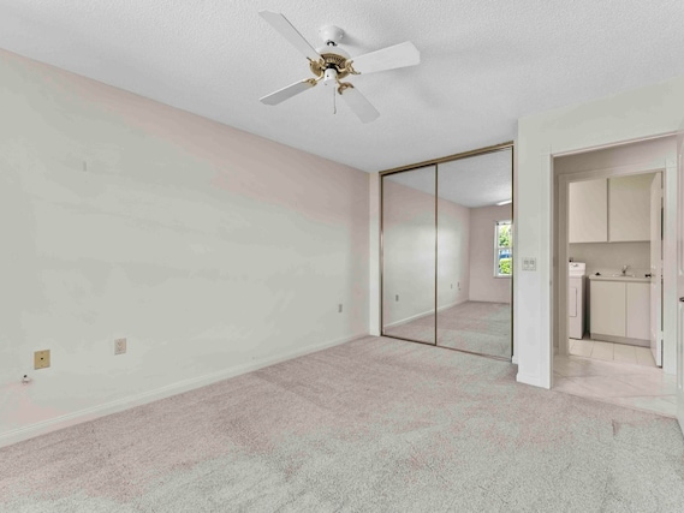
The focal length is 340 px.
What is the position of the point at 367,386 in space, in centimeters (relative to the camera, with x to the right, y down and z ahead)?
(23, 114, 296)

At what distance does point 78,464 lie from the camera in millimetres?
1936

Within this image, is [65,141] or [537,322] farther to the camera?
[537,322]

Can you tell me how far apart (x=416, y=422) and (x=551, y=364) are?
4.61 feet

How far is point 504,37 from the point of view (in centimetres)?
189

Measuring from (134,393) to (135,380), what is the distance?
0.32 feet

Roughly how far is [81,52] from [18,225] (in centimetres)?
115

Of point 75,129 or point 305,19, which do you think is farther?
point 75,129

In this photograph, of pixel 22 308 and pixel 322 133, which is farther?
pixel 322 133

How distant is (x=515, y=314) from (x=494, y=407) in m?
1.33

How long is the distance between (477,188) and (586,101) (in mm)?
1758

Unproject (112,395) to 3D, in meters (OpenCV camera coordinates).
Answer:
(-1.69, 1.03, 2.56)

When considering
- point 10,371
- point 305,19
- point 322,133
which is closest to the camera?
point 305,19

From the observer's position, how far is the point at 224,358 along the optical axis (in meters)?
3.22

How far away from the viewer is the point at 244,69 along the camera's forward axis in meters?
2.27

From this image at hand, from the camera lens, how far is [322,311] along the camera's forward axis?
13.8 feet

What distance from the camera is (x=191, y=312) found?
3.00 meters

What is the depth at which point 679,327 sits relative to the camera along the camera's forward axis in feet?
7.01

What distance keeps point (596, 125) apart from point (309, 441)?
314cm

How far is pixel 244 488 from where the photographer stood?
169 centimetres

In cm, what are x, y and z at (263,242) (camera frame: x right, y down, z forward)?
(-81, -15, 356)

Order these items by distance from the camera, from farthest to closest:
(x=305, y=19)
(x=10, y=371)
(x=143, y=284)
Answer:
(x=143, y=284) → (x=10, y=371) → (x=305, y=19)

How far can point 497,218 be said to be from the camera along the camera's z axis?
4188 mm
